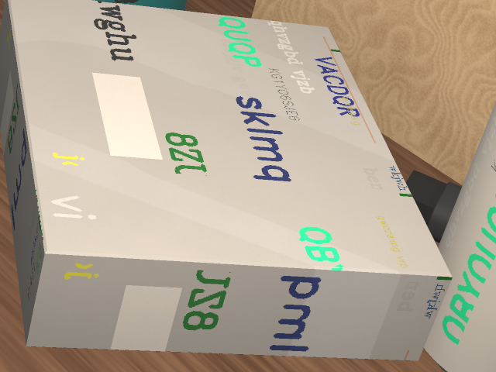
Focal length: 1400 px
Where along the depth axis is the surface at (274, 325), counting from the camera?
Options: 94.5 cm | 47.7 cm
47.7 cm
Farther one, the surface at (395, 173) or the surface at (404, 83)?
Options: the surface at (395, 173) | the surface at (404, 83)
the surface at (404, 83)
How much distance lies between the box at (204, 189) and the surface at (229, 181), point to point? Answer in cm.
1.2 cm.
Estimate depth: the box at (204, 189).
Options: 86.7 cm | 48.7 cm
48.7 cm
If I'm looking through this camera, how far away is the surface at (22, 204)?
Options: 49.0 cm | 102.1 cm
49.0 cm
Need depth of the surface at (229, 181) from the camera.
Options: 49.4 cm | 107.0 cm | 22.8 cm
49.4 cm
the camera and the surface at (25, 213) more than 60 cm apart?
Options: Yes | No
No
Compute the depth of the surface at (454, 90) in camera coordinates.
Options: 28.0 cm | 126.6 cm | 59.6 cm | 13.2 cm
59.6 cm
